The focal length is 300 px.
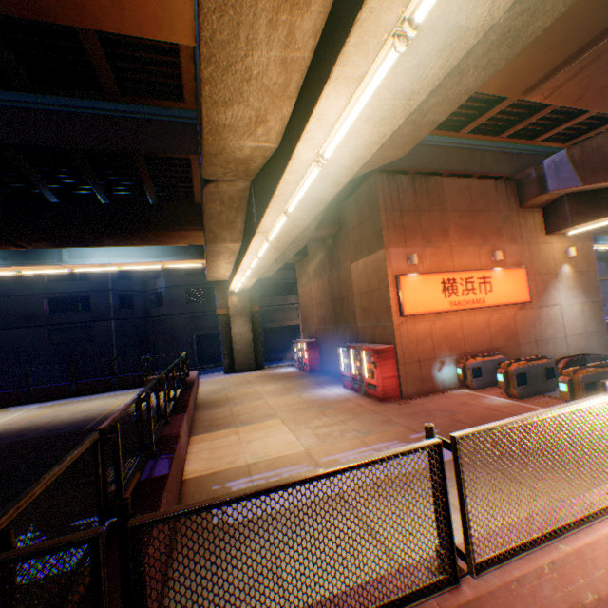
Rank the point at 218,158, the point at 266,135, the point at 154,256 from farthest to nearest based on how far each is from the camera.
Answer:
the point at 154,256, the point at 218,158, the point at 266,135

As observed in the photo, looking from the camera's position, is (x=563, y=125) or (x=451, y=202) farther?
(x=451, y=202)

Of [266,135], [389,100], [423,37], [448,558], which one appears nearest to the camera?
[448,558]

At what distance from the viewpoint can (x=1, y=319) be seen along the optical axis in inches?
1094

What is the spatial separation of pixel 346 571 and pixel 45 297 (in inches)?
1405

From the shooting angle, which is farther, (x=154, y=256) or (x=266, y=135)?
(x=154, y=256)

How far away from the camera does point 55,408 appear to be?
54.6 feet

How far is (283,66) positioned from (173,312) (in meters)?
31.3

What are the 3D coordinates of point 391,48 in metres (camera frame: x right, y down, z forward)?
(0.97, -2.80, 3.34)

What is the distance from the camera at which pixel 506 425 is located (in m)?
2.86

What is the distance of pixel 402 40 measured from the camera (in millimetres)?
3182

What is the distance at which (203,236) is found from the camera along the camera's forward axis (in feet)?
45.4

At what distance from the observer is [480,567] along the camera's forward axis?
8.61ft

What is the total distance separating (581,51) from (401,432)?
29.3 ft

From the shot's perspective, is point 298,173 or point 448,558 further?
point 298,173

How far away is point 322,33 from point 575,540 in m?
6.14

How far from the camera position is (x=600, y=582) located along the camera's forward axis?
116 inches

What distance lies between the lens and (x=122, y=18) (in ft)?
13.6

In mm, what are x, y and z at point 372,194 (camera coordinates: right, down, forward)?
(2779, -4427, 12266)

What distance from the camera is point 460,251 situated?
12953mm

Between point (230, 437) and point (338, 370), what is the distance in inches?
347

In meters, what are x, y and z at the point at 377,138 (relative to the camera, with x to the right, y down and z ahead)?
(1.22, -2.75, 5.04)

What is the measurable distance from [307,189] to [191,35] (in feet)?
10.4
